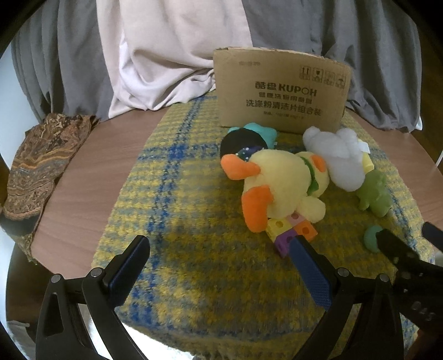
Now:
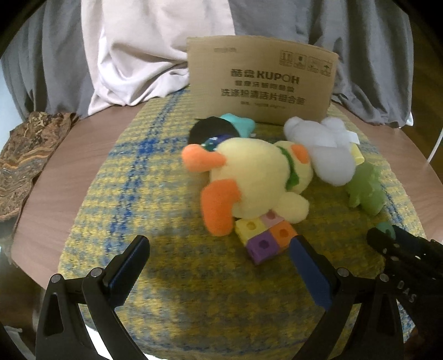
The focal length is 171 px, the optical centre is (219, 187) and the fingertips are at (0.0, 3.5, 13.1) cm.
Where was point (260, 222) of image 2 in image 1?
[287, 221]
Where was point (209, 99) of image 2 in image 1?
[234, 108]
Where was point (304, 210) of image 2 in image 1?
[321, 211]
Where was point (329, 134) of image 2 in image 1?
[343, 144]
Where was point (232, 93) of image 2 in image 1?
[256, 104]
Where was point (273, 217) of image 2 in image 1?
[297, 217]
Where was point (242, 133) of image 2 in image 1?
[268, 143]
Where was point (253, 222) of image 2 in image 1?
[281, 221]
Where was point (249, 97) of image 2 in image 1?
[272, 107]
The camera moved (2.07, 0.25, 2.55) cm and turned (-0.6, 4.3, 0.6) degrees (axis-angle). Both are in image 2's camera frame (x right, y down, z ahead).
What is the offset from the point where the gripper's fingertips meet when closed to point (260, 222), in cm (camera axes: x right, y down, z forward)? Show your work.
Same point in image 1: (287, 221)
Lens distortion: too large to triangulate
Depth by eye ≈ 13.7 cm
Right of the camera = (x − centre x) × depth / focal length = (260 − 219) × 13.7 / 171 = 3.3 cm
Down from the camera = (y − centre y) × depth / focal length = (222 − 187) × 13.7 / 171 = 2.8 cm
Offset = (right, down, depth) − fingertips = (3.3, 2.8, 13.7) − (0.0, 3.5, 13.1) = (3.3, -0.7, 0.6) cm
Between the fingers? maybe
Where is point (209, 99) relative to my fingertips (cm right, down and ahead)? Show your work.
Same point in image 1: (234, 108)
Lens distortion: too large to triangulate
Depth by eye ≈ 25.3 cm
Right of the camera ≈ -1.6 cm
Down from the camera ≈ -14.6 cm
Offset = (right, down, depth) − fingertips = (-1.6, -14.6, 25.3) − (0.0, 3.5, 13.1) = (-1.6, -18.1, 12.2) cm
Between the fingers? no
